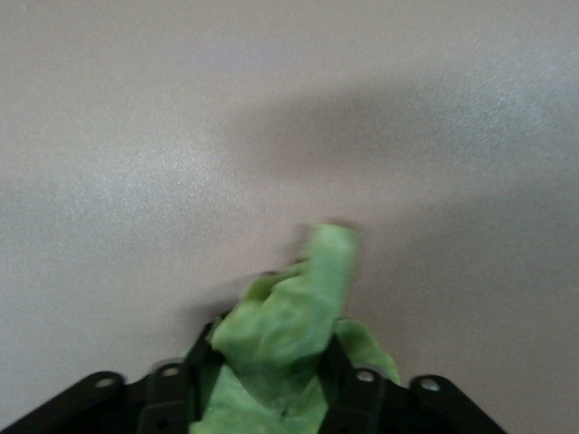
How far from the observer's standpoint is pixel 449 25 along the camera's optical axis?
0.13 metres

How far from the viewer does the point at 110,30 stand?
0.13 metres

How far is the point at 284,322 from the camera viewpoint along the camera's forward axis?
12.9 cm

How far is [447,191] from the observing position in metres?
0.14

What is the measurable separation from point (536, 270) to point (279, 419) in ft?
0.40

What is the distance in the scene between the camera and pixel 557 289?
5.80 inches

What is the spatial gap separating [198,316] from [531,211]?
14.6 cm

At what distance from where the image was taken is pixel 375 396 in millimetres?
106

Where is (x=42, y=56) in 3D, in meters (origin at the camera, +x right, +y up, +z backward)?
(-0.098, 0.064, -0.136)

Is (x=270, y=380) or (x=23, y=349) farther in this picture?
(x=23, y=349)

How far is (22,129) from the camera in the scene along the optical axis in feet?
0.46

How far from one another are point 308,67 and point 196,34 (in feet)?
0.15

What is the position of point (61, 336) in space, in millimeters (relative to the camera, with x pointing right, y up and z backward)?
(-104, -52, -156)

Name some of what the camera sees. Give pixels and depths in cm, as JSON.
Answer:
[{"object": "green lettuce", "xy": [291, 307], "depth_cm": 13.0}]

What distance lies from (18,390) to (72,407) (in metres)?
0.10

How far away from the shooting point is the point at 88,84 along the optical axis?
0.451 ft

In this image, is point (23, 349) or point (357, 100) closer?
point (357, 100)

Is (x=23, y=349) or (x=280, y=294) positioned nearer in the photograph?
(x=280, y=294)
